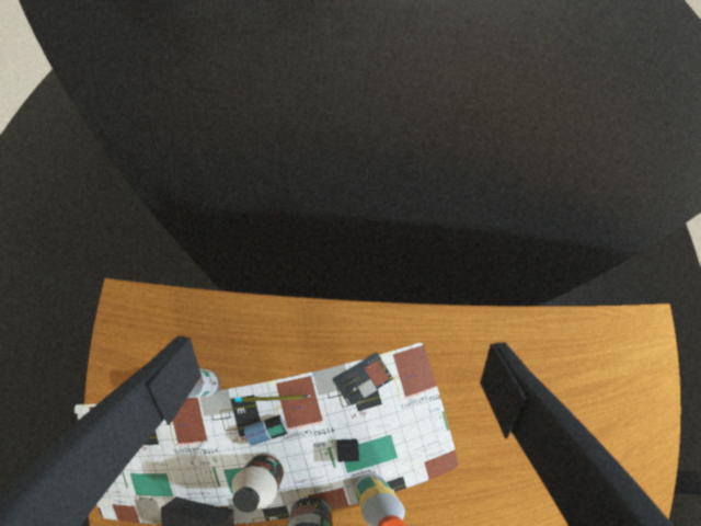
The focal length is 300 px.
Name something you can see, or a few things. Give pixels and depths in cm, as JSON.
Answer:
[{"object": "pen", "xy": [271, 398], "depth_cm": 43.0}, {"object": "card", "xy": [363, 379], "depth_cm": 46.1}, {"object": "battery", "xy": [265, 430], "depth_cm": 38.7}, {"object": "block", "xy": [195, 514], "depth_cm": 30.1}, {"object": "hex key", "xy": [194, 456], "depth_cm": 37.7}, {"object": "cube", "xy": [347, 449], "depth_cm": 38.8}]

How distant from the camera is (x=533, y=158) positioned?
1.482 feet

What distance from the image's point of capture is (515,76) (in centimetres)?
31.1

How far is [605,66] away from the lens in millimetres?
249

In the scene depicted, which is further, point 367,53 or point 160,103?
point 160,103

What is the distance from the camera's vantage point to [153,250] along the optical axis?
4.642 feet

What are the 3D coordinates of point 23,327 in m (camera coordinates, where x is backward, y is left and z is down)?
(-1.107, 2.129, 0.417)

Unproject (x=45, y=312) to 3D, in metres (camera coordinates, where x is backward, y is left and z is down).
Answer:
(-1.177, 1.888, 0.308)

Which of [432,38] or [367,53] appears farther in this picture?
[367,53]

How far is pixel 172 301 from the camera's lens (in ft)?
1.566

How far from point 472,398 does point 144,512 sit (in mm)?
631

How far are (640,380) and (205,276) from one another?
1.747 m

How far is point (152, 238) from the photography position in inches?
56.72

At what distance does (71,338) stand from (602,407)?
2255 mm

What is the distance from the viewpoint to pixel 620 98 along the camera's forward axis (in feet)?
0.934

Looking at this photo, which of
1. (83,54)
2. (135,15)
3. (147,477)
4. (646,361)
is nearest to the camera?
(135,15)

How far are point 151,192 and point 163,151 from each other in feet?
0.540

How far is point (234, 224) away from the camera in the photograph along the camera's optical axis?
2.355 feet
